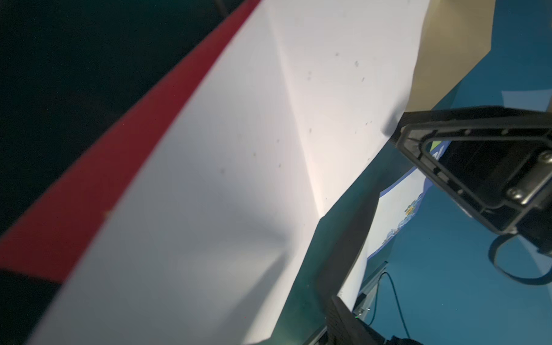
The depth of point (331,329) is 0.08 m.
In this photo, of point (448,56) and point (380,27), the one closer to the camera is point (380,27).
The camera is separated from point (396,22) by 0.11 m.
